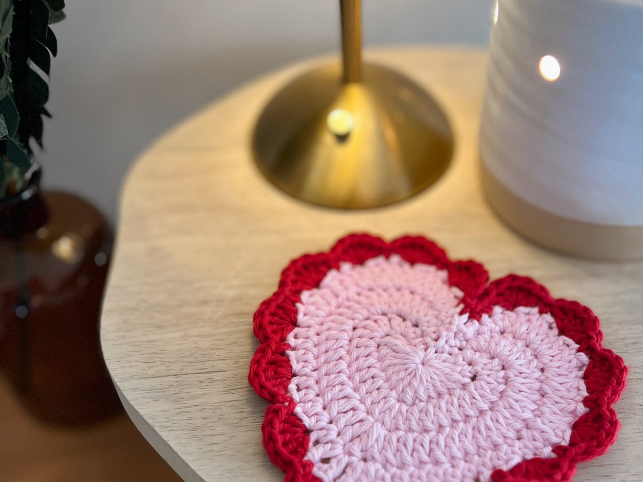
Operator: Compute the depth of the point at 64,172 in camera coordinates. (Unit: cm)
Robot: 65.5 centimetres
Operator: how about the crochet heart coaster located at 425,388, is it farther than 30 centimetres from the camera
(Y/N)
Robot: Y
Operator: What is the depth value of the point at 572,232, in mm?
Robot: 468 millimetres
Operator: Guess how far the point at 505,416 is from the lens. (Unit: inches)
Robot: 16.4 inches
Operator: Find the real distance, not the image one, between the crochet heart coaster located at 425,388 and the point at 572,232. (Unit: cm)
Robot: 9.6 centimetres
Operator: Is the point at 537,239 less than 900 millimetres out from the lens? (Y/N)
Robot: Y
